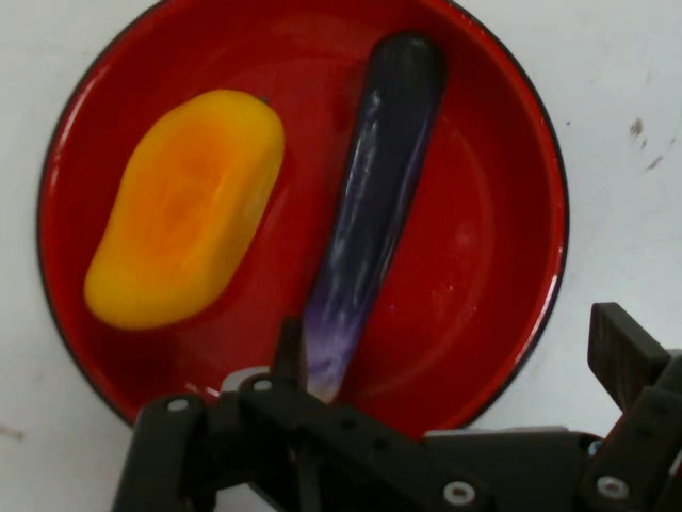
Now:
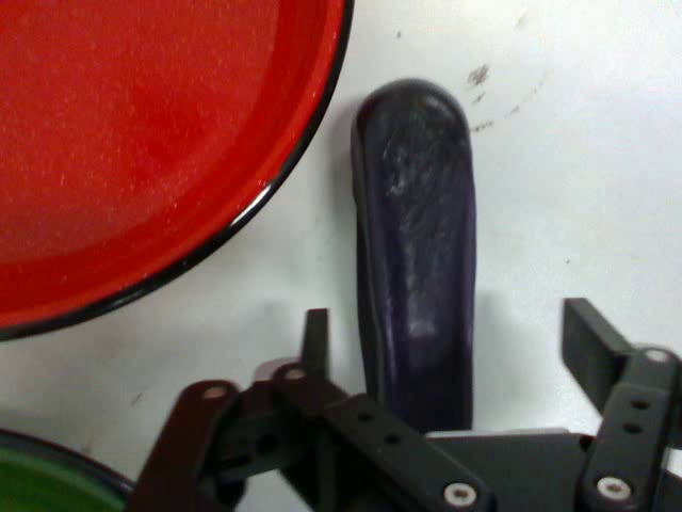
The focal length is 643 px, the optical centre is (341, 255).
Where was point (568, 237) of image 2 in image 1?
out of view
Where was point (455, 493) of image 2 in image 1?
on the gripper
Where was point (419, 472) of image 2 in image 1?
on the gripper
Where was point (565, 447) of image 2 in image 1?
on the gripper
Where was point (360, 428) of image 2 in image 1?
on the gripper
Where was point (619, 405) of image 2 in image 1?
on the gripper
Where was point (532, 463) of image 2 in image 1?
on the gripper
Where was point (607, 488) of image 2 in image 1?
on the gripper
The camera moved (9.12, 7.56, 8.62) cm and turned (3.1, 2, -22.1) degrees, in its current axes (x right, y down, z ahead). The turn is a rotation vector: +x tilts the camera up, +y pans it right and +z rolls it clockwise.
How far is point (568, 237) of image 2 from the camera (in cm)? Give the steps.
In image 1: out of view, so can't triangulate
Depth ≈ 22.5 cm
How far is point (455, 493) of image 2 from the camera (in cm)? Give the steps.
In image 1: it moves with the camera, so can't triangulate
Depth ≈ 9.4 cm
